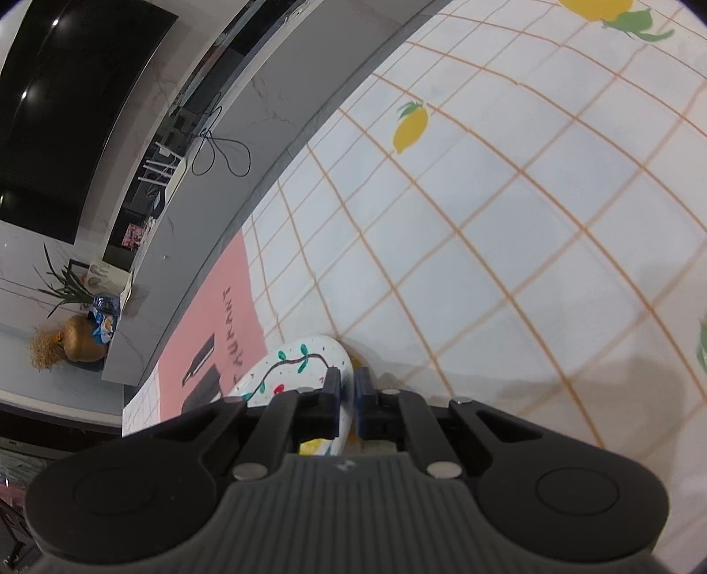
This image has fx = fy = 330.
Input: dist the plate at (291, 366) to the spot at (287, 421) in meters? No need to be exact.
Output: 0.11
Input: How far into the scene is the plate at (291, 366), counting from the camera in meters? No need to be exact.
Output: 0.19
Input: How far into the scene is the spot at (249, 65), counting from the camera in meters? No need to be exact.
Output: 1.02
